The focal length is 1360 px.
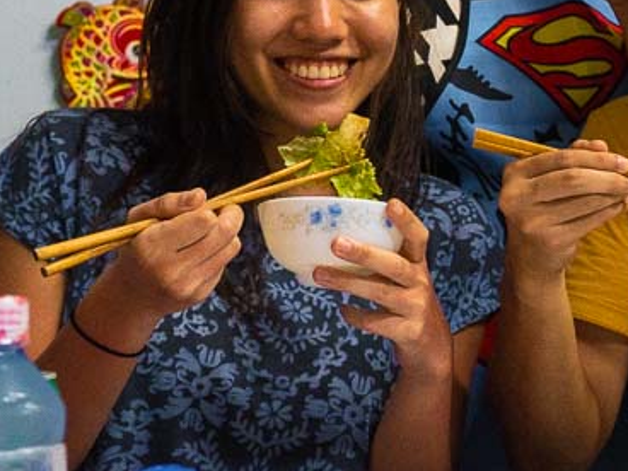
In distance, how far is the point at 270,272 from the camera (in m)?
1.76

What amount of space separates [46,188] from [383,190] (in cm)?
41

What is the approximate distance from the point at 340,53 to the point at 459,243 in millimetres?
307

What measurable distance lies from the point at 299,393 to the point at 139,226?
41 centimetres

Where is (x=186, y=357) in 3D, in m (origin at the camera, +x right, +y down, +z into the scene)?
(-0.15, 0.15, 1.71)

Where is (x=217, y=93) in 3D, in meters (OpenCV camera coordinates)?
(-0.12, -0.18, 1.76)

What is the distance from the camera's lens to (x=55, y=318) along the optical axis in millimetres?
1736

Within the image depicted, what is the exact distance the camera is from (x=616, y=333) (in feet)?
5.69

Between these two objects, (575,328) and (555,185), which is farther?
(575,328)

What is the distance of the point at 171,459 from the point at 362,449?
0.76 ft

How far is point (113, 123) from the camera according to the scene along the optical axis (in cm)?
185

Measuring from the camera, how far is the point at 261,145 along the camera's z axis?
1797 mm

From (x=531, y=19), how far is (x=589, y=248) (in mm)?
464

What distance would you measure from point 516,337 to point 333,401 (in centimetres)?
25

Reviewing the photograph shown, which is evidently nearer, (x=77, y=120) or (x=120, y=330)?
(x=120, y=330)

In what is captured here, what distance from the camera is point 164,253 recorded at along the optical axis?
54.5 inches

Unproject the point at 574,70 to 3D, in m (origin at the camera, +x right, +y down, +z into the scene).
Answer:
(0.40, -0.25, 2.05)

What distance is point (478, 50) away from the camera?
2.04m

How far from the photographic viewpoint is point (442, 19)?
6.75 ft

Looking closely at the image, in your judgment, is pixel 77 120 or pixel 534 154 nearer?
pixel 534 154

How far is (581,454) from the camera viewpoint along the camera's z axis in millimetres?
1692
